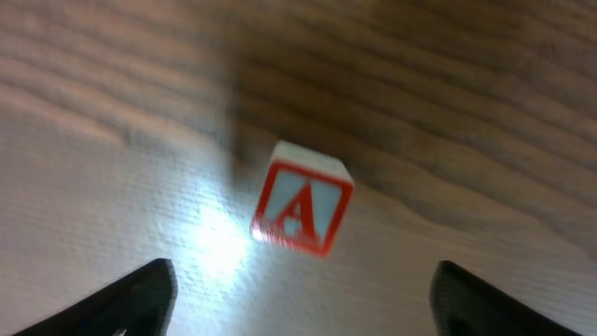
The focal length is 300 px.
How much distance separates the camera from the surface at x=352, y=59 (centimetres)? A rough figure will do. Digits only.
12
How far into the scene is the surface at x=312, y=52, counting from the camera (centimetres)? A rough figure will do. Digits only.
12
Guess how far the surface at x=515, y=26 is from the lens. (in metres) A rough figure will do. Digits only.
0.12
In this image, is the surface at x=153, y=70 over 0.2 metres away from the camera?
nope
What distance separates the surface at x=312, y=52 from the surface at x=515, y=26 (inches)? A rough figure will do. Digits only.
3
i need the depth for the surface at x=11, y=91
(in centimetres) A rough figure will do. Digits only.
12
